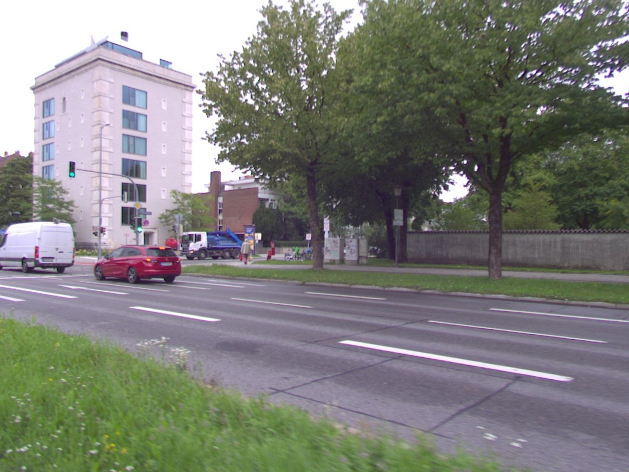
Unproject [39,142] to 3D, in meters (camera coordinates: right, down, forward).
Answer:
(-37.00, -12.29, 64.50)

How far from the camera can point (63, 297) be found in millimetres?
13415

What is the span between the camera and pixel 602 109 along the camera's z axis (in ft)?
49.1

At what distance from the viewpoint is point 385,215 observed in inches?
1579

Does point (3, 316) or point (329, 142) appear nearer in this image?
point (3, 316)

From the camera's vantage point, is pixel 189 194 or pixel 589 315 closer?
pixel 589 315

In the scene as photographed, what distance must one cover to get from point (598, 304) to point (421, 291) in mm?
5077

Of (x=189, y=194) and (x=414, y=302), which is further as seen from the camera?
(x=189, y=194)

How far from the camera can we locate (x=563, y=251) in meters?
26.2

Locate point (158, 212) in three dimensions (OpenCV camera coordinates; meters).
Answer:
(-19.69, -2.88, 60.98)

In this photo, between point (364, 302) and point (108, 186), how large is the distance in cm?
5001

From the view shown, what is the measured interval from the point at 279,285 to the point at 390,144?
746 cm

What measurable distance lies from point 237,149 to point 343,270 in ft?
28.0

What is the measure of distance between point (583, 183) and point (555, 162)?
3459 millimetres

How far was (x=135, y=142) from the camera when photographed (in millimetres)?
58334

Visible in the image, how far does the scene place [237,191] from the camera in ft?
258

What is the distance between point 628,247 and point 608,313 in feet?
50.3

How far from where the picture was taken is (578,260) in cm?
2579

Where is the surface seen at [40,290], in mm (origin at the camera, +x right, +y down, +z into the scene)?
(-8775, 1700, 15383)

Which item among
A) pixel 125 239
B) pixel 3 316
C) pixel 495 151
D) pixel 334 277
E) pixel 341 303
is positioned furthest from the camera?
pixel 125 239

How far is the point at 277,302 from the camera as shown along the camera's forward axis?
41.3 ft

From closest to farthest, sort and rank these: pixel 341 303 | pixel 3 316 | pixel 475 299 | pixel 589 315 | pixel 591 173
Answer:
pixel 3 316 → pixel 589 315 → pixel 341 303 → pixel 475 299 → pixel 591 173

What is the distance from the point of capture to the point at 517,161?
56.5ft
